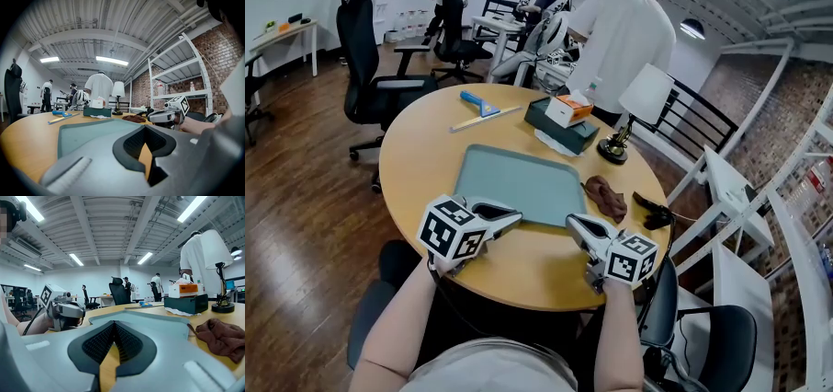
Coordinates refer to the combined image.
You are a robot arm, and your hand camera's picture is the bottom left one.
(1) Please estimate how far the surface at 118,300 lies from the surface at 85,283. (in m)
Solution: 3.330 meters.
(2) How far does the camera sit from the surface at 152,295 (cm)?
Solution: 471.0 centimeters.
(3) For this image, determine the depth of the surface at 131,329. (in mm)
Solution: 83 millimeters.
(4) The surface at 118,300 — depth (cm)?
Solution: 135.7 centimeters.
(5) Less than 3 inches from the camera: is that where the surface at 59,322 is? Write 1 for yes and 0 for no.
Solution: 0
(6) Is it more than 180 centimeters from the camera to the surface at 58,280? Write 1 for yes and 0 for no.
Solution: 1
